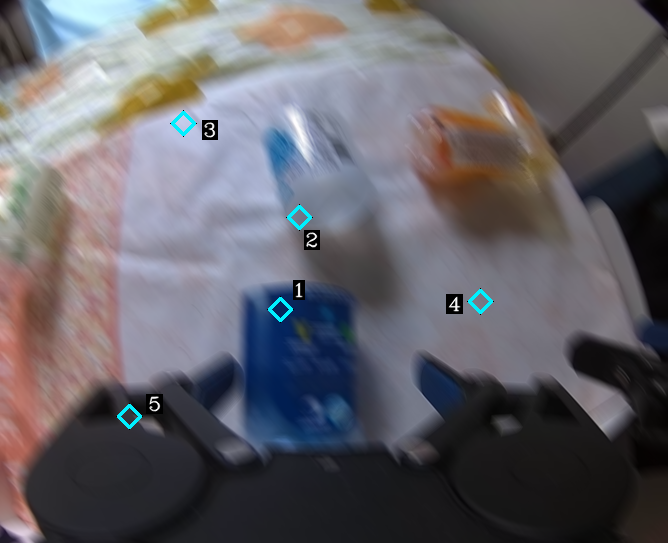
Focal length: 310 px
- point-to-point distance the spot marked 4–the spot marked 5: 22.4 centimeters
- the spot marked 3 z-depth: 24.9 centimeters
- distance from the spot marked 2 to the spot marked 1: 7.7 centimeters
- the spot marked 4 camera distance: 21.3 centimeters
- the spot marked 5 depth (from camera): 7.0 centimeters
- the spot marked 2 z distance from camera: 19.3 centimeters
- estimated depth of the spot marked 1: 13.9 centimeters
